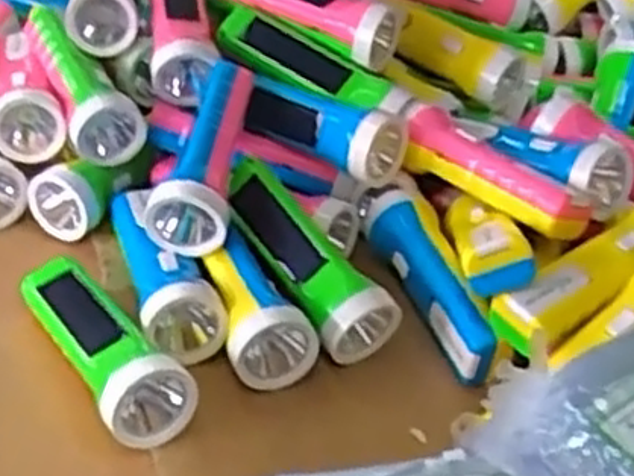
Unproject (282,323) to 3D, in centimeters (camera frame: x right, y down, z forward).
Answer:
(-2.1, 5.2, 60.0)

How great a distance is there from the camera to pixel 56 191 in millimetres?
719

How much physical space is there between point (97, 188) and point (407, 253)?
231 millimetres

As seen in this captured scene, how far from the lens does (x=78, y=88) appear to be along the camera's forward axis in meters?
0.745

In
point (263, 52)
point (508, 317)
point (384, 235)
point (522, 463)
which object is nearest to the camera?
point (522, 463)

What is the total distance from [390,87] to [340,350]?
222 mm

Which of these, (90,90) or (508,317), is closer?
(508,317)

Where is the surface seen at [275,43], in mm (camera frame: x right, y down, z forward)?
(-33, -153, 789)

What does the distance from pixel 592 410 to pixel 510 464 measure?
0.050 m

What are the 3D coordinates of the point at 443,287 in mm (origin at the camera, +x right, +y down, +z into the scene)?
(85, 33, 668)

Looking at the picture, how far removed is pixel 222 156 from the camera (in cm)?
70.7

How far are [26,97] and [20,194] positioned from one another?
7.1cm

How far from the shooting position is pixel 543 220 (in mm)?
656

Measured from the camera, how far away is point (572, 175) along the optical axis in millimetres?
695

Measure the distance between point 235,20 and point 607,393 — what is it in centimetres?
45.2

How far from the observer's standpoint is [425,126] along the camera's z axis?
0.740 m

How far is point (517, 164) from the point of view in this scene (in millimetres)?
716

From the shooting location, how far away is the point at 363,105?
0.723 meters

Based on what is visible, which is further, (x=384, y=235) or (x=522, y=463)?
(x=384, y=235)

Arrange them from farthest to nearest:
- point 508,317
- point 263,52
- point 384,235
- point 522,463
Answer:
point 263,52 > point 384,235 > point 508,317 > point 522,463

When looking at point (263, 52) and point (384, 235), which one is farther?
point (263, 52)

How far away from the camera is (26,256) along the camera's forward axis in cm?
72.7

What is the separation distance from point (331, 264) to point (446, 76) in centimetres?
28.2
